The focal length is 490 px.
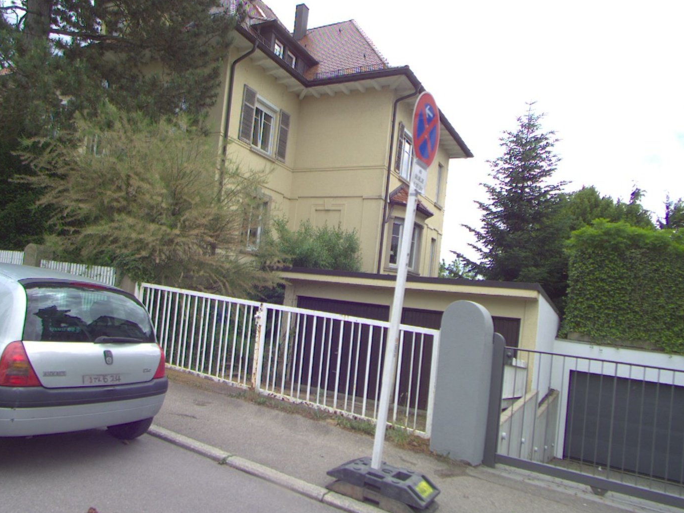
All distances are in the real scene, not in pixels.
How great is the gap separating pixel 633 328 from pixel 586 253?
2336 millimetres

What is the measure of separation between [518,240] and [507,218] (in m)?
1.46

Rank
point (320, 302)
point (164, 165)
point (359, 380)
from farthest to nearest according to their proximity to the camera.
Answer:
point (320, 302), point (359, 380), point (164, 165)

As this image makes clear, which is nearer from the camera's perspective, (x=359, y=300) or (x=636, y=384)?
(x=359, y=300)

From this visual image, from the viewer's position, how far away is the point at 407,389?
11003mm

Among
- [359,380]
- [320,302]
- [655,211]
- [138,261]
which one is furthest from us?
[655,211]

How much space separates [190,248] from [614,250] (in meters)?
11.8

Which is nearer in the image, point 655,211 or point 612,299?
point 612,299

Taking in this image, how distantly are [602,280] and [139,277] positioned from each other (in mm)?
12435

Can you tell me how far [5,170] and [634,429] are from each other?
1659cm

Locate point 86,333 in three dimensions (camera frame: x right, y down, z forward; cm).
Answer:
(-215, 62, 401)

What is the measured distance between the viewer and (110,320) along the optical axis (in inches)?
169

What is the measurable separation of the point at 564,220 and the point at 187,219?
14.3 meters

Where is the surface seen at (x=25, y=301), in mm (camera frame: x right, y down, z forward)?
(-2257, 305, 3395)

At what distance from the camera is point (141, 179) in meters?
8.38

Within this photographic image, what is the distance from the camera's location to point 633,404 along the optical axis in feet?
44.2

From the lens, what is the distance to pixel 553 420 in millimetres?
12321

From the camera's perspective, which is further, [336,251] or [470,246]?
[470,246]

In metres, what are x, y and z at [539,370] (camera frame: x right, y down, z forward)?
(4.22, 2.35, 10.63)

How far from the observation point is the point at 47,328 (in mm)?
3685

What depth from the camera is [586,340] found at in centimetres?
1412

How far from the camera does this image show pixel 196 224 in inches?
341

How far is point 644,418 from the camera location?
1330 cm
